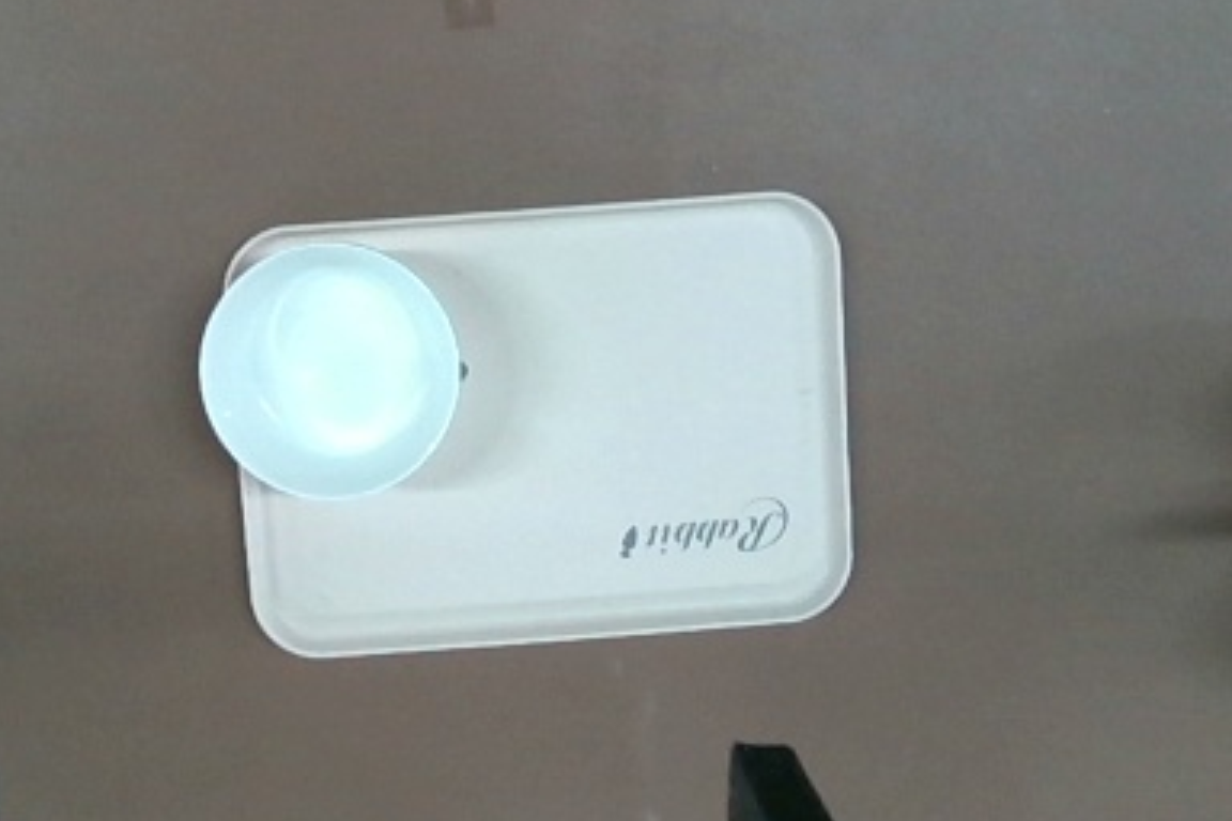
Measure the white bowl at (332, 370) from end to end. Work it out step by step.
Physical size ≈ 12.0 cm
Edges: (200, 372), (460, 372)
Size in pixels = 460 − 200 = 260 px
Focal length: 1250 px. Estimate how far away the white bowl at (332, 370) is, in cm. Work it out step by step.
Depth = focal length × physical size ÷ size in pixels = 1250 × 12.0 ÷ 260 = 57.7 cm
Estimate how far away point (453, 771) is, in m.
0.644
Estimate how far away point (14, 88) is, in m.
0.610
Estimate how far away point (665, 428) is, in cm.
62.8
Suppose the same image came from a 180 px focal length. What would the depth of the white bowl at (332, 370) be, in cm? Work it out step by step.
Depth = focal length × physical size ÷ size in pixels = 180 × 12.0 ÷ 260 = 8.3 cm
